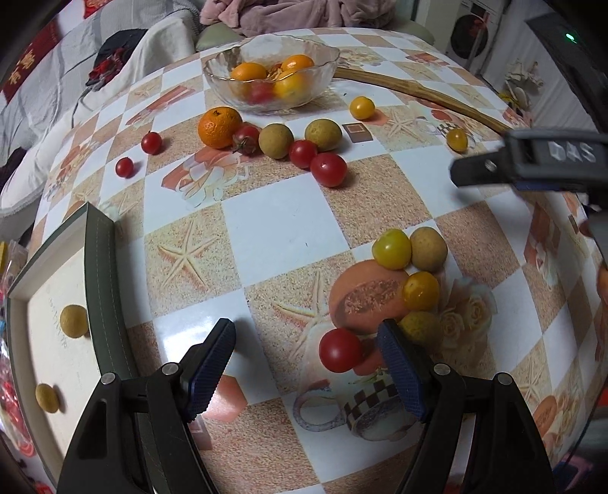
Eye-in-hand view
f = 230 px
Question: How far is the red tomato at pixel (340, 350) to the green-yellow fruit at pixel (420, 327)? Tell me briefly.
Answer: That's roughly 4.1 centimetres.

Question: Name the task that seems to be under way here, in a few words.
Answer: Picking up and sorting small fruits

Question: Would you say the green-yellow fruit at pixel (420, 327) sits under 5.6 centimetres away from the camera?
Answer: No

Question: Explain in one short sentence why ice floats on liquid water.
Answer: Ice floats because it is less dense than liquid water.

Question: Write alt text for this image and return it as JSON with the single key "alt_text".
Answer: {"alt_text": "Black gripper fingers above a patterned tablecloth scattered with small colorful fruits, with a clear glass bowl at the back and a dark-sided tray on the left."}

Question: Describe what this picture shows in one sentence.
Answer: A gripper with two dark fingers reaches over a table with a checkered, starfish-patterned covering, where small red, yellow and greenish round fruits are scattered near a glass bowl and a shallow box.

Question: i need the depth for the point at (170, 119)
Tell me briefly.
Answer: The camera is 19.2 centimetres from the point at (170, 119).

